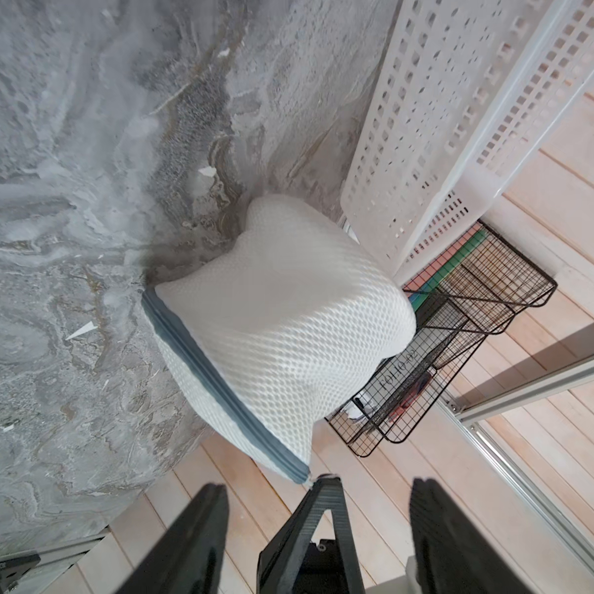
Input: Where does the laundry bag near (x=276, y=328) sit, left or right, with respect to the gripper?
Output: Left.
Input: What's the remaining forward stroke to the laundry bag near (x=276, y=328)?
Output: About 0.082 metres.
